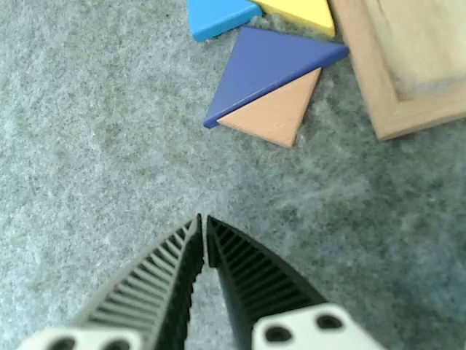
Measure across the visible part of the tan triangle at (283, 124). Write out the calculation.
True size ≈ 2.4 cm
Edge pixels: (268, 93), (293, 143)
Size in the image = √((293 - 268)² + (143 - 93)²) = 56 px
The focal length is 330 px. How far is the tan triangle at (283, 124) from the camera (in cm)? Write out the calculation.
Depth = focal length · true size / size in the image = 330 · 2.4 / 56 = 14.1 cm
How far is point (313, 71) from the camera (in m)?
0.132
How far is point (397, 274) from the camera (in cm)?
12.1
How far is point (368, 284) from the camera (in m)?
0.125
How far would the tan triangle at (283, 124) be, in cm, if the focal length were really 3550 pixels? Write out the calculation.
Depth = focal length · true size / size in the image = 3550 · 2.4 / 56 = 152.1 cm
